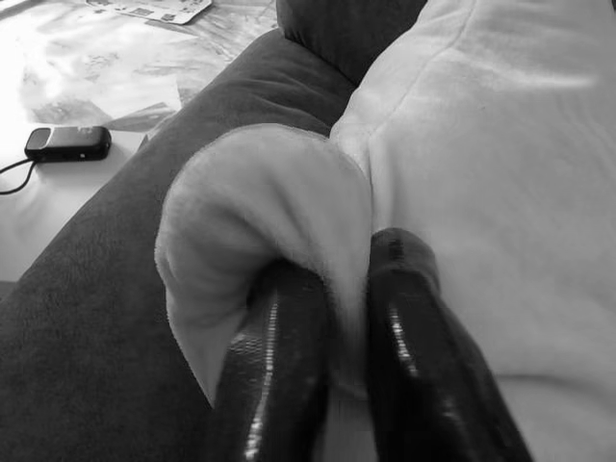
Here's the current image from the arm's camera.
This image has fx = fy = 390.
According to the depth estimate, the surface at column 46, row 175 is 63 centimeters from the camera.
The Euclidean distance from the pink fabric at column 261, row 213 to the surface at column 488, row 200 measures 7 centimeters.
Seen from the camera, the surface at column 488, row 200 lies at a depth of 11 centimeters.
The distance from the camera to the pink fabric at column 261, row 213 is 7 centimeters.
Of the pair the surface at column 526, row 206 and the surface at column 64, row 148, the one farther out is the surface at column 64, row 148.
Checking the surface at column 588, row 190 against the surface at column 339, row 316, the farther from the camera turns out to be the surface at column 588, row 190.
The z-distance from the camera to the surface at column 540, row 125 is 14 centimeters.
